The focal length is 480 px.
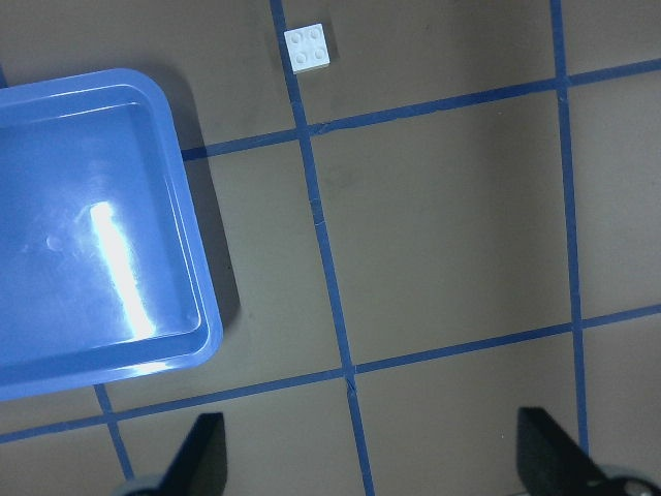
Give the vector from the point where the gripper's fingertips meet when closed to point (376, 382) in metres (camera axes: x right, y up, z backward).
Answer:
(0.033, -0.080, -0.332)

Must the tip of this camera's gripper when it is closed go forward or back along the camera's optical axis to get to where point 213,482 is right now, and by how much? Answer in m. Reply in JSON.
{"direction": "back", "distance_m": 0.030}

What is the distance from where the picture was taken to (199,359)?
442 mm

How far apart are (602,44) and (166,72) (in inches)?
15.13

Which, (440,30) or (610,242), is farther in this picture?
(610,242)

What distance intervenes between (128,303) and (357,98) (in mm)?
287

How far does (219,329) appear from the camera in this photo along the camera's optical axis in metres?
0.439

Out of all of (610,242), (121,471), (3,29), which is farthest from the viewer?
(121,471)

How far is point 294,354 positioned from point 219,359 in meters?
0.075

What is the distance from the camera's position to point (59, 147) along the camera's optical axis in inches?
16.62

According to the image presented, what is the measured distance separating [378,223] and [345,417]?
207 millimetres

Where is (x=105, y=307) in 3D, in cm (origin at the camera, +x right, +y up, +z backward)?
(-21.6, -5.6, -45.7)

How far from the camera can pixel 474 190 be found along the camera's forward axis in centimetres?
45.0

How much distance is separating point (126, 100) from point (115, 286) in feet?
0.560

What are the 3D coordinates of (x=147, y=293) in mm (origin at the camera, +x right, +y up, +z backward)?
(-176, -44, -456)

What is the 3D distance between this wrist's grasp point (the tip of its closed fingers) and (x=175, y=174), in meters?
0.307

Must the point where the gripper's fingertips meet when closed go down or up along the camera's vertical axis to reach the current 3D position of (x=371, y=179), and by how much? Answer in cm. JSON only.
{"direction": "up", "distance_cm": 12.1}

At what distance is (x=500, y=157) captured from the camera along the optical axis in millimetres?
444

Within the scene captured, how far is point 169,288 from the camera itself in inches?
17.97

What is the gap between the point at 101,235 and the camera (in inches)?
17.38

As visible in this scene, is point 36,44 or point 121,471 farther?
point 121,471

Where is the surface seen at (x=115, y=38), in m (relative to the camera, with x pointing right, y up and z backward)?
(-0.184, 0.177, -0.405)

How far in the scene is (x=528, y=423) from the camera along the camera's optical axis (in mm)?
136

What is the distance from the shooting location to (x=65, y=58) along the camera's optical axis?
40.7 centimetres

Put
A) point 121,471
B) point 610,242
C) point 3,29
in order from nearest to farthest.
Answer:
point 3,29, point 610,242, point 121,471

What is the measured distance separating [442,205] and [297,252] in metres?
0.143

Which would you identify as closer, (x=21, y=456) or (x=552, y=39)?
(x=552, y=39)
